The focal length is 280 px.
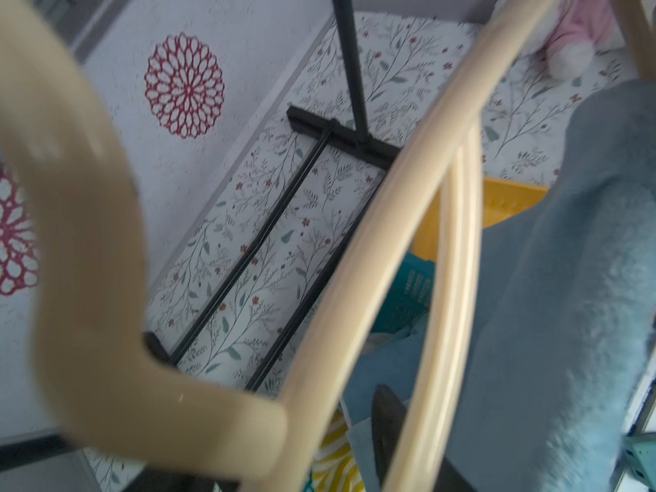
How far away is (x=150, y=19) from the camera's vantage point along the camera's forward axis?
398mm

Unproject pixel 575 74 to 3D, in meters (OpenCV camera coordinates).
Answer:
(0.379, -0.248, 0.463)

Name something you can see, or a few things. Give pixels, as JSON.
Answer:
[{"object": "wooden hanger", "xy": [356, 289]}]

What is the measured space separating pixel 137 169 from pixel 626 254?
2.036 feet

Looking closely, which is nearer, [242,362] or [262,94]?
[242,362]

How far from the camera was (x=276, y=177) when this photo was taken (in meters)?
0.591

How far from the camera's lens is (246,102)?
600 millimetres

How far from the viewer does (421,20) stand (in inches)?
24.15

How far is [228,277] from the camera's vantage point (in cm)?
51.3

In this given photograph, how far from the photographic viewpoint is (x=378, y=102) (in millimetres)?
579

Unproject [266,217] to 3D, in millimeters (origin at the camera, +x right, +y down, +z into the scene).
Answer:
(-133, -56, 567)

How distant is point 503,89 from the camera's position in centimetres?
51.4

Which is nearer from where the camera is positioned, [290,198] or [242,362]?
[242,362]

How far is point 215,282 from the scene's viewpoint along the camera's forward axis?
0.553 meters

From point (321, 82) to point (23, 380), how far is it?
885mm

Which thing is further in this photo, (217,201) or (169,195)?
(217,201)

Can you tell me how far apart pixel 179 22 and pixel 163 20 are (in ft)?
0.085

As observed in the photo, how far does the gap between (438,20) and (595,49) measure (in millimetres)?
279
